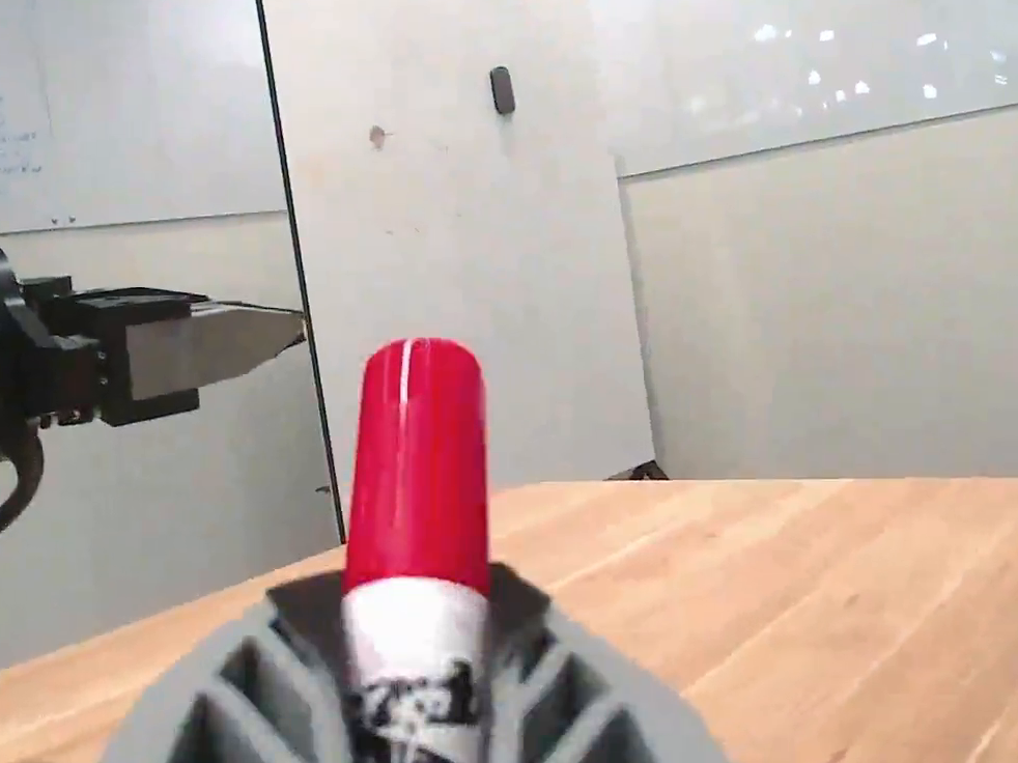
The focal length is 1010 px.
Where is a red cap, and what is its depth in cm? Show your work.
Position in the image: (419, 500)
Edge pixels: (356, 461), (487, 468)
Size in pixels = √((487 - 356)² + (468 - 461)²) = 131 px
True size ≈ 1.8 cm
Distance = focal length × true size / size in pixels = 1010 × 1.8 / 131 = 13.9 cm
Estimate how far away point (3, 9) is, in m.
2.09
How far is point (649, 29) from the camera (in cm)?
305.6
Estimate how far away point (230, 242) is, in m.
2.45
